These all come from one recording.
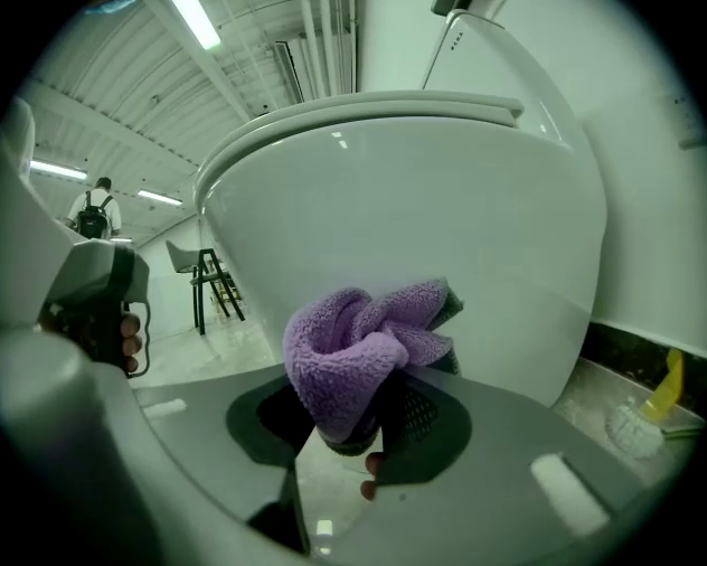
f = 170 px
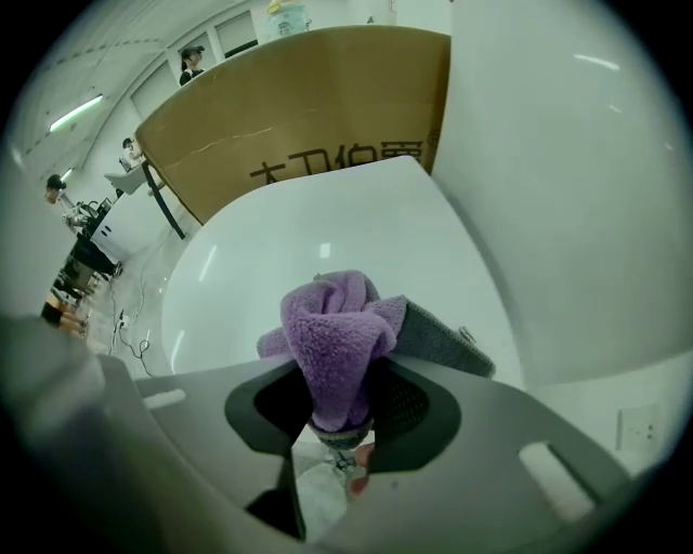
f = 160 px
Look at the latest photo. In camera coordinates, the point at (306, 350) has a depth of 3.0 inches.
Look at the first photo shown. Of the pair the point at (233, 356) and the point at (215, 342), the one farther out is the point at (215, 342).
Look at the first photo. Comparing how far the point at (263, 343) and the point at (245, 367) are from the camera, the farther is the point at (263, 343).
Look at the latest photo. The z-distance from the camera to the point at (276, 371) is 2.6 inches.
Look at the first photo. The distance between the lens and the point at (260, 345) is 29.3 inches.
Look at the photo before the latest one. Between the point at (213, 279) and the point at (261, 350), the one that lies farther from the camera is the point at (213, 279).
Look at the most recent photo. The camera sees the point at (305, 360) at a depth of 3.0 inches.
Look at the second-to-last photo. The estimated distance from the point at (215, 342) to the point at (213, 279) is 23.3 inches.
